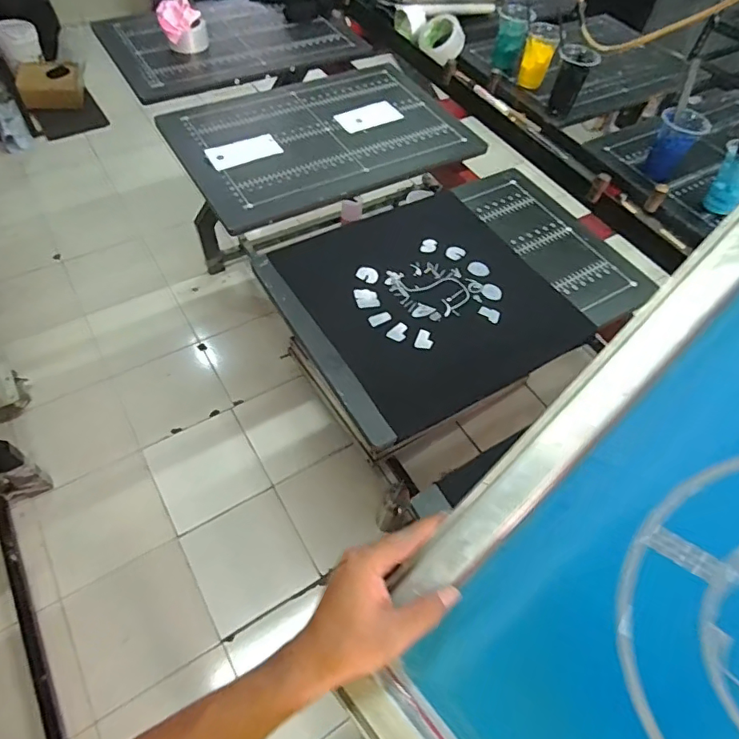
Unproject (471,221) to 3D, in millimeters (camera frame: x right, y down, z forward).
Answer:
(196, -283, 961)

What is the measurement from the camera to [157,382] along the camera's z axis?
181.8 cm

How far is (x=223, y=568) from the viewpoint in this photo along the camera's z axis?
1445 millimetres

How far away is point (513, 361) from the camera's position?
0.791 metres

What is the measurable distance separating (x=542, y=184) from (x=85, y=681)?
161.2cm

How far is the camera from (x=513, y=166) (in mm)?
1064

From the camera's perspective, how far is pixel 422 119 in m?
1.164

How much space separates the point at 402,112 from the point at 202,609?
4.559 feet

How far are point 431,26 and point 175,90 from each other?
2.235ft

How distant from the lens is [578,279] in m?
0.896

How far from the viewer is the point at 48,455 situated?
5.578ft

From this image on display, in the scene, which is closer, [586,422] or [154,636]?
[586,422]

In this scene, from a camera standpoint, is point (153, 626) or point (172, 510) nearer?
point (153, 626)

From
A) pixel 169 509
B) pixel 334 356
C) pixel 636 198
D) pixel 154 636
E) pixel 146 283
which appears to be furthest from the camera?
pixel 146 283

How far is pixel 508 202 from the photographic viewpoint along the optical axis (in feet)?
3.313

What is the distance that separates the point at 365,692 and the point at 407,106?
3.937 feet

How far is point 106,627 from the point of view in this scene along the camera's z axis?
1340 millimetres

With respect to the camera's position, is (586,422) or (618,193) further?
(618,193)

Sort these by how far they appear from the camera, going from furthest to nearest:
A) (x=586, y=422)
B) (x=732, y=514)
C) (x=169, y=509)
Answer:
1. (x=169, y=509)
2. (x=732, y=514)
3. (x=586, y=422)

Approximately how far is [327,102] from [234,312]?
1.050 meters

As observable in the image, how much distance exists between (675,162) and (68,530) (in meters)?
1.797

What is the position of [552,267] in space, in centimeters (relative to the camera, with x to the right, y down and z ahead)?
(33.1, -18.5, 90.6)

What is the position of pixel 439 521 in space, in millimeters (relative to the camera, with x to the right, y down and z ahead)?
(55, 120, 398)
